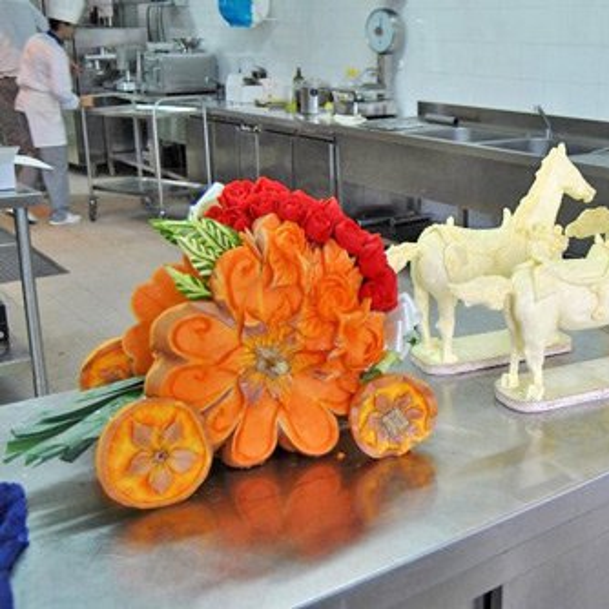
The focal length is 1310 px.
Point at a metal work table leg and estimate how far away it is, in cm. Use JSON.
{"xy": [31, 303], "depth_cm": 445.1}
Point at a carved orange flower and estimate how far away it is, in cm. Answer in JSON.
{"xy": [268, 345], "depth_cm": 239.8}
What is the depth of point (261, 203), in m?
2.426
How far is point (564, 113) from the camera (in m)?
5.941
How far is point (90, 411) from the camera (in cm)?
240.0
